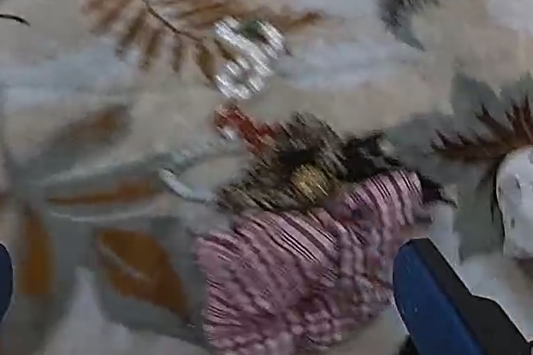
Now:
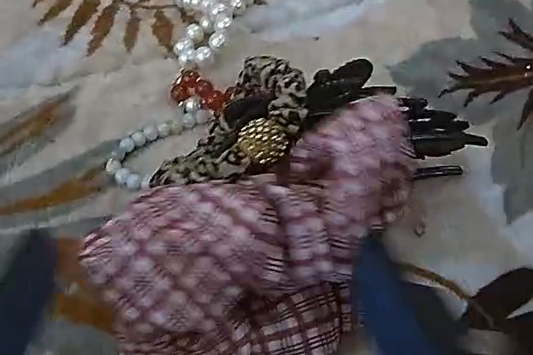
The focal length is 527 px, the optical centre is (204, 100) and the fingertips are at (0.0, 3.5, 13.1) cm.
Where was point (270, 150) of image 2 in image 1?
[316, 191]
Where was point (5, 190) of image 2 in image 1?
[74, 183]
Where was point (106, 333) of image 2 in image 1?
[165, 310]
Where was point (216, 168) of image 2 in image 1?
[277, 198]
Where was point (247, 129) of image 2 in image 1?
[300, 171]
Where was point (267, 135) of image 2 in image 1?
[315, 179]
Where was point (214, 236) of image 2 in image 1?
[301, 253]
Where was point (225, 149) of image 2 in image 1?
[281, 184]
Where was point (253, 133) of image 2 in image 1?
[305, 176]
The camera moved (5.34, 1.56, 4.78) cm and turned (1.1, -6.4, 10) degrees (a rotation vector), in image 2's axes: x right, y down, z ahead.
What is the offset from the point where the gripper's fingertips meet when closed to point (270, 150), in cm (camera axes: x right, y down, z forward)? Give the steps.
Match in image 1: (316, 191)
Lens distortion: small
Without the rotation = (316, 191) rotated by (-1.1, 6.4, -10) degrees = (395, 178)
Shift in x = 395 - 270 = 125 px
Pixels from centre = 395 - 204 = 191 px
Depth = (focal length * move right - pixels from centre * move ahead) / shift = (527 * 5.34 - 191 * 4.78) / 125 = (2814.18 - 912.98) / 125 = 1901.2 / 125 = 15.2 cm
Right of the camera = (x - centre x) * depth / focal length = (270 - 204) * 15.2 / 527 = 1.9 cm
Down from the camera = (y - centre y) * depth / focal length = (150 - 100) * 15.2 / 527 = 1.4 cm
Offset = (right, down, depth) - fingertips = (1.9, 1.4, 15.2) - (0.0, 3.5, 13.1) = (1.9, -2.1, 2.1) cm
Between the fingers? no
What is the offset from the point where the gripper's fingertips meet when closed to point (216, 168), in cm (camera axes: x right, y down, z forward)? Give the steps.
Match in image 1: (277, 198)
Lens distortion: small
Without the rotation = (277, 198) rotated by (-1.1, 6.4, -10) degrees = (356, 191)
Shift in x = 356 - 216 = 140 px
Pixels from centre = 356 - 204 = 152 px
Depth = (focal length * move right - pixels from centre * move ahead) / shift = (527 * 5.34 - 152 * 4.78) / 140 = (2814.18 - 726.56) / 140 = 2087.62 / 140 = 14.9 cm
Right of the camera = (x - centre x) * depth / focal length = (216 - 204) * 14.9 / 527 = 0.3 cm
Down from the camera = (y - centre y) * depth / focal length = (168 - 100) * 14.9 / 527 = 1.9 cm
Offset = (right, down, depth) - fingertips = (0.3, 1.9, 14.9) - (0.0, 3.5, 13.1) = (0.3, -1.6, 1.8) cm
Between the fingers? no
